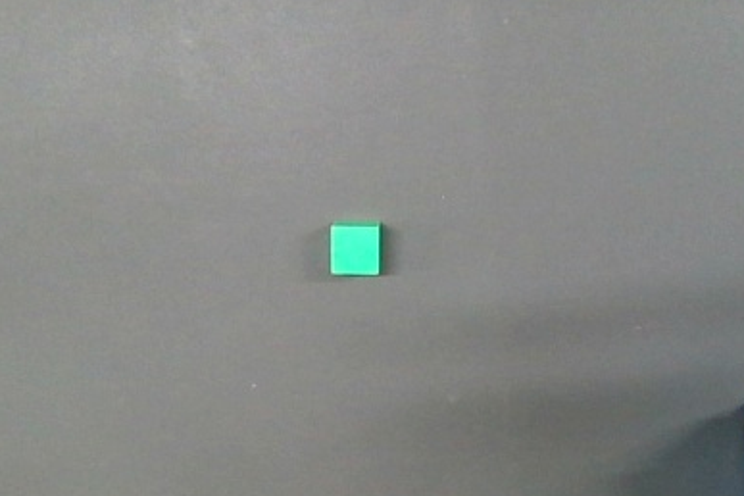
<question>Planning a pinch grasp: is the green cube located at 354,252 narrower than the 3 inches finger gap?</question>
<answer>Yes.</answer>
